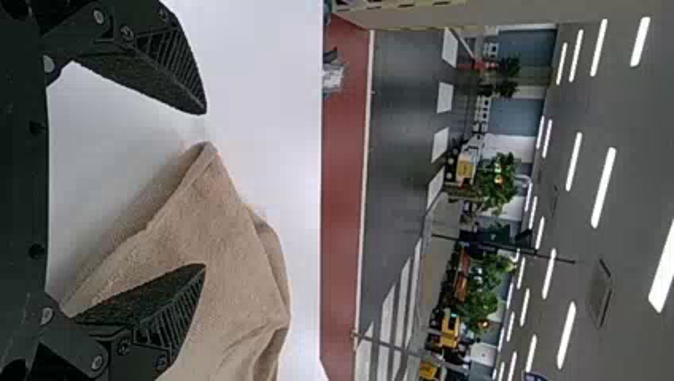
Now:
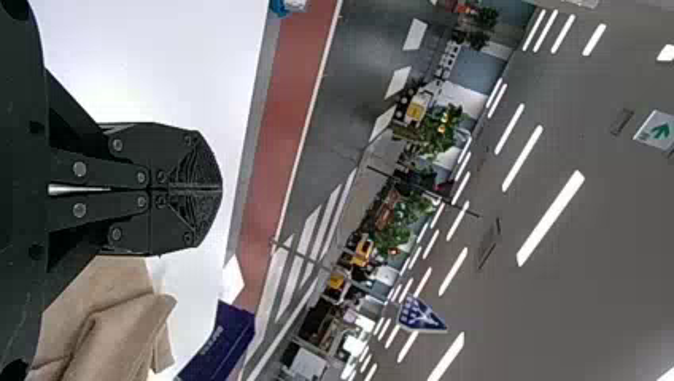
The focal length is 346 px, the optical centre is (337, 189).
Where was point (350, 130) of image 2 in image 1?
[406, 202]
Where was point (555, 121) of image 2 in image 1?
[625, 140]
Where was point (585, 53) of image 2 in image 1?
[634, 62]
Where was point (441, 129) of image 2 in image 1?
[497, 179]
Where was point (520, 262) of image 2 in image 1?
[658, 307]
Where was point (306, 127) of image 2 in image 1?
[363, 205]
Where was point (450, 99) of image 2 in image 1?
[496, 149]
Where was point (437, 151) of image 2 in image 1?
[501, 203]
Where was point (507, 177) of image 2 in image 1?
[593, 210]
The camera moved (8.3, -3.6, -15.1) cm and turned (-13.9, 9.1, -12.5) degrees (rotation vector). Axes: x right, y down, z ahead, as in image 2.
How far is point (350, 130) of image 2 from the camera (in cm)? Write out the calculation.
In image 1: (406, 202)
Lens distortion: small
Without the rotation = (406, 202) rotated by (13.9, -9.1, 12.5) degrees = (356, 127)
Parallax in x = 356 - 350 = 6 px, too small to triangulate
Estimated depth ~ 509.8 cm
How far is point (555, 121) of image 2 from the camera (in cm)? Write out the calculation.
In image 1: (625, 140)
Lens distortion: small
Without the rotation = (625, 140) rotated by (13.9, -9.1, 12.5) degrees = (564, 116)
Parallax in x = 564 - 555 = 9 px, too small to triangulate
Estimated depth ~ 523.6 cm
